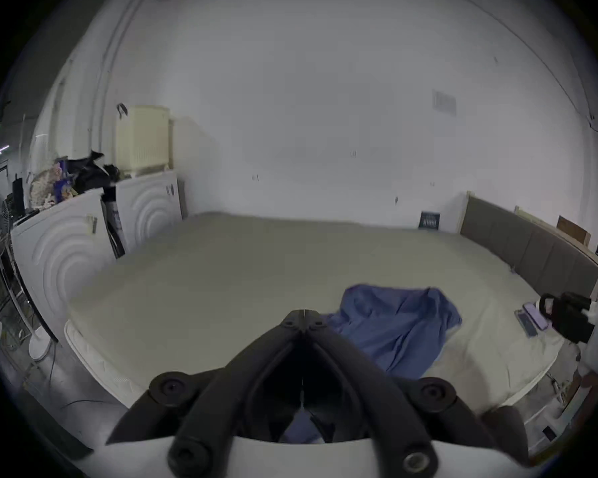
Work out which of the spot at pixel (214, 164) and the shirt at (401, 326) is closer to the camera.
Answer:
The shirt at (401, 326) is closer to the camera.
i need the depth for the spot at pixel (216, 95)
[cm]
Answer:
I'd say 101.1 cm.
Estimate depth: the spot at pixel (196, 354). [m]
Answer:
Approximately 0.333 m.
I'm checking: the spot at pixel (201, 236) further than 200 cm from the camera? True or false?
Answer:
false
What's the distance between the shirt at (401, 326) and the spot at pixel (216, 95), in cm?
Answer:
The distance is about 162.4 cm.
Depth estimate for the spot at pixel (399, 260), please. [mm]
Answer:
Around 761 mm.
